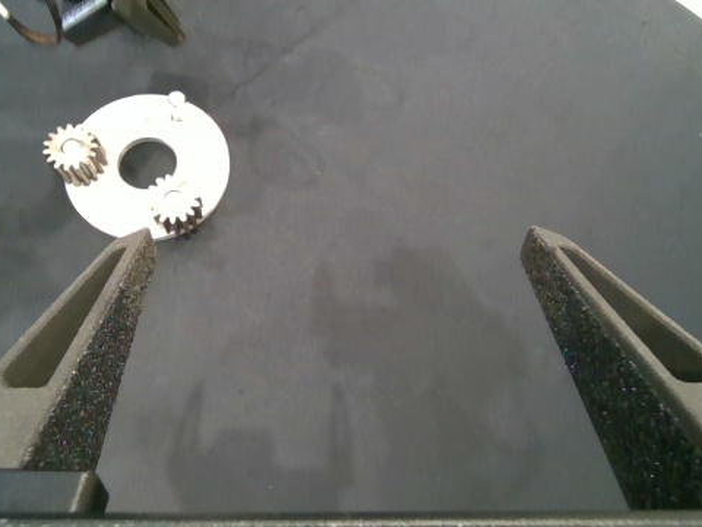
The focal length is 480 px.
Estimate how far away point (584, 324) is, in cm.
9.7
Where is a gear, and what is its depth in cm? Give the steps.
Pixel: (75, 152)
Edges: (56, 132), (97, 178)
Size in pixels = √((97 − 56)² + (178 − 132)²) = 62 px
Actual size ≈ 4.8 cm
Depth = focal length × actual size / size in pixels = 480 × 4.8 / 62 = 37.2 cm
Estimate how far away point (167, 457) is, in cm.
34.3
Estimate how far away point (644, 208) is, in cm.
43.6
